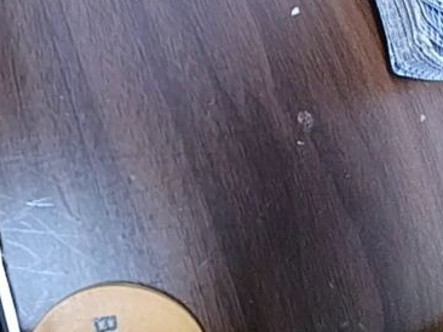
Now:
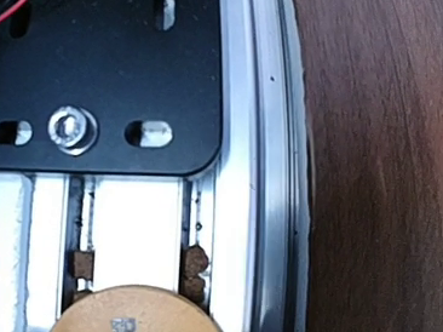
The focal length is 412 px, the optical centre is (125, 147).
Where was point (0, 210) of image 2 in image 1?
out of view
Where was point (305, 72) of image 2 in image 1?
out of view
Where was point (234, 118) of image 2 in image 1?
out of view
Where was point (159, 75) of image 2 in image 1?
out of view
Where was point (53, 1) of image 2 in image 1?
out of view
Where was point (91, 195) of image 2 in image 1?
out of view
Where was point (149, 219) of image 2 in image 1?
out of view
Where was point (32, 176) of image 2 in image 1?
out of view
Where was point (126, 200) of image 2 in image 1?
out of view
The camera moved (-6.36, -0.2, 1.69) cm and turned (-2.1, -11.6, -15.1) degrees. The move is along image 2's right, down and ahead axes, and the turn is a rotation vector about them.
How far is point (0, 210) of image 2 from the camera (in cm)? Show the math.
Match in image 1: out of view, so can't triangulate
Depth ≈ 10.6 cm
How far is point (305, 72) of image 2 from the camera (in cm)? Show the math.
Match in image 1: out of view, so can't triangulate
Depth ≈ 10.2 cm
